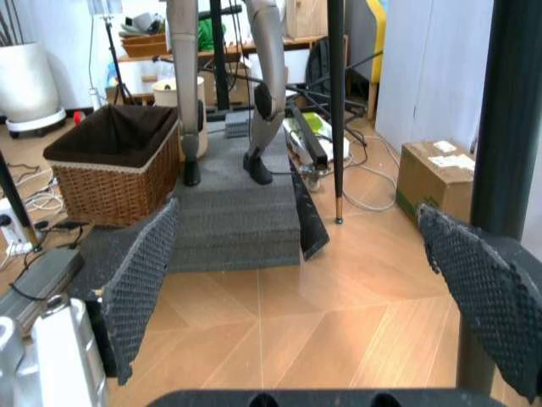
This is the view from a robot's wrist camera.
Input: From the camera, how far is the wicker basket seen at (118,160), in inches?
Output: ~35.7 in
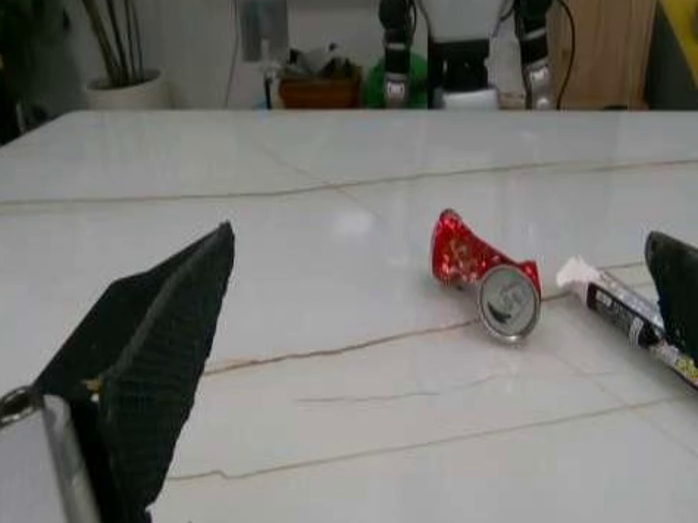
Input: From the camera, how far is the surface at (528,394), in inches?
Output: ~14.6 in
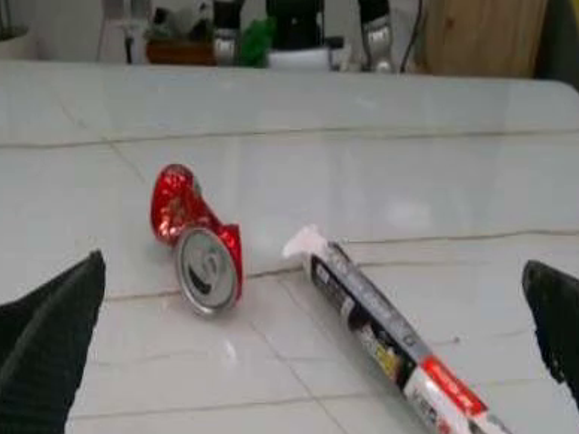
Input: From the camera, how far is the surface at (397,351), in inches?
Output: ~12.1 in
